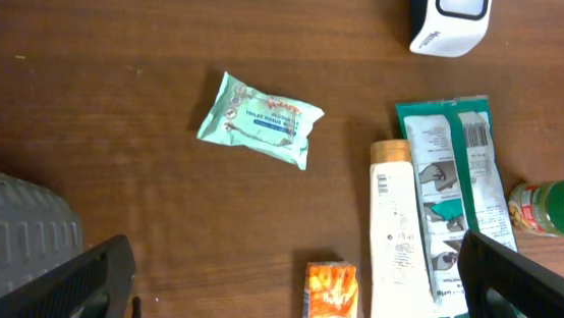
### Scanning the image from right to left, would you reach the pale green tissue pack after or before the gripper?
after

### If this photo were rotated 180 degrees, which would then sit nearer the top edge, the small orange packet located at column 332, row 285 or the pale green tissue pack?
the small orange packet

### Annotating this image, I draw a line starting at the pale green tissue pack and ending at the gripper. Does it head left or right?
right

